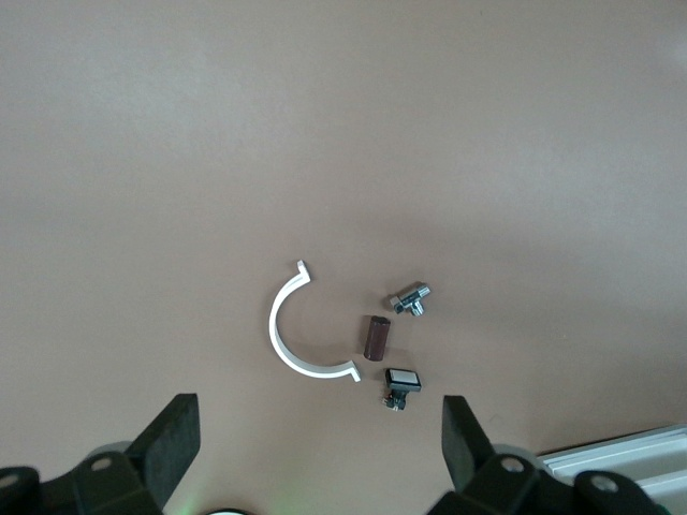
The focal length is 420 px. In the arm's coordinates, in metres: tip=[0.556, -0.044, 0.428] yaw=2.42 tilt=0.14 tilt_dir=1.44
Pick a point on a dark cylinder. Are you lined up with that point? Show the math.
Dark cylinder: at (380, 324)
Spot straight below the gripper: (314, 243)
Error right in the image ≈ 0.091 m
Error up in the image ≈ -0.118 m
Image right, in the arm's axes = (cos(yaw), sin(yaw)) = (cos(2.42), sin(2.42)) = (-0.751, 0.661)
Image up, in the arm's axes = (-sin(yaw), cos(yaw)) = (-0.661, -0.751)
Move = error right · image right + error up · image up = 0.091 · (-0.751, 0.661) + (-0.118) · (-0.661, -0.751) = (0.010, 0.149) m
Target = tip + move = (0.556, -0.044) + (0.010, 0.149) = (0.566, 0.105) m
Length of the move = √(0.010² + 0.149²) = 0.149 m
Lined up (within 0.02 m)? 0.149 ≥ 0.02, so no
